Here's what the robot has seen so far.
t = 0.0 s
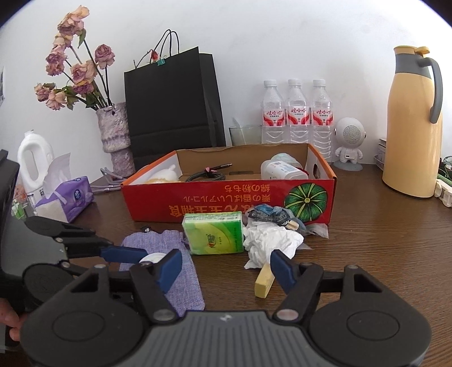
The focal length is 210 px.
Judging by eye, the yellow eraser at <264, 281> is 17.7 centimetres from the camera.
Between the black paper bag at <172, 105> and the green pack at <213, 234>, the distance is 38.7 centimetres.
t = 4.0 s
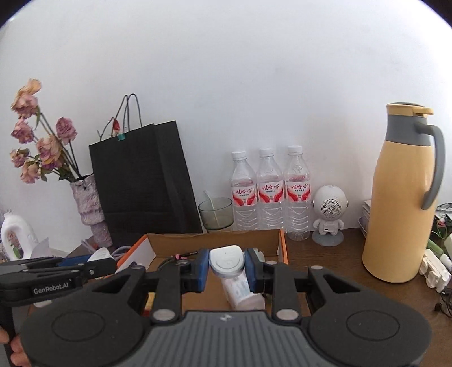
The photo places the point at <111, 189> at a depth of 49.7 centimetres.
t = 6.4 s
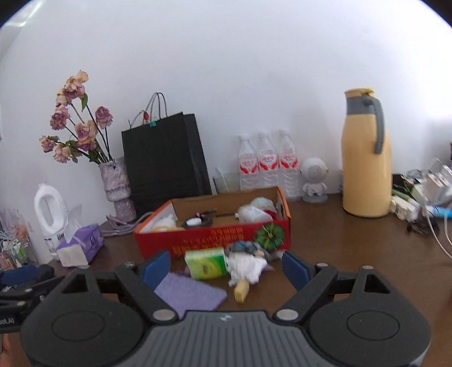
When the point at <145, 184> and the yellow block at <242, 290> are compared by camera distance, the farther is the point at <145, 184>.
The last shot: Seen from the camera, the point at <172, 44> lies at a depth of 57.6 centimetres.
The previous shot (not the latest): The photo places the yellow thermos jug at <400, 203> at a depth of 24.7 centimetres.
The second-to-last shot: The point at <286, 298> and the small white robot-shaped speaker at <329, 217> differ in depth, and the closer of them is the point at <286, 298>.
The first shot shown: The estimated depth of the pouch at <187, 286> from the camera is 19.9 centimetres.
